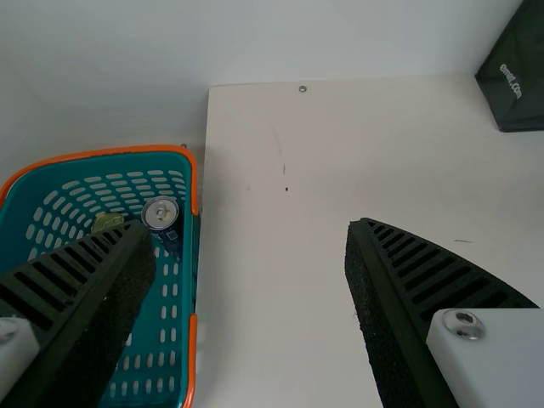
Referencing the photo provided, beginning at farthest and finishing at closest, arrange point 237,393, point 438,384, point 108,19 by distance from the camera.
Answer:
1. point 108,19
2. point 237,393
3. point 438,384

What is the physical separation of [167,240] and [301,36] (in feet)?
1.23

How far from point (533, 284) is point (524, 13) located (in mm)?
381

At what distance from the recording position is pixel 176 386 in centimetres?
50.1

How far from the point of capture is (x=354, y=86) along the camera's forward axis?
0.59 meters

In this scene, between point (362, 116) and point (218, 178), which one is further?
point (362, 116)

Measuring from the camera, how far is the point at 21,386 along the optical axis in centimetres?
6.0

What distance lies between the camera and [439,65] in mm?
577

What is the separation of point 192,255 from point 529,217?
1.543 feet

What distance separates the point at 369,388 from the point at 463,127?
424 millimetres

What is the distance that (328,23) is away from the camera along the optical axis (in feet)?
1.63

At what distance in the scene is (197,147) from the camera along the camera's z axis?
28.13 inches

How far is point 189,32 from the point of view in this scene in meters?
0.50

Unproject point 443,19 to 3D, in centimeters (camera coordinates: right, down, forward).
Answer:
(26.1, -27.3, 49.9)

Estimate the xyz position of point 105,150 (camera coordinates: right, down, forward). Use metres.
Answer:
(-0.251, -0.073, 0.498)

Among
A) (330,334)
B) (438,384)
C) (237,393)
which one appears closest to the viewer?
(438,384)

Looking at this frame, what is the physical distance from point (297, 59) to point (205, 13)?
0.537ft

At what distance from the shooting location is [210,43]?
0.52m

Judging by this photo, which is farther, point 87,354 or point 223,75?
point 223,75

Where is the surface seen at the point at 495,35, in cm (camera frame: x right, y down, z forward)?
(35.8, -26.2, 52.5)

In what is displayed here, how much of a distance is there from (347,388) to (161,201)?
34.4cm

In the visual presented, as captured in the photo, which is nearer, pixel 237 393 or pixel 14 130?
pixel 237 393

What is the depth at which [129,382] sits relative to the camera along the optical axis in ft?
1.66
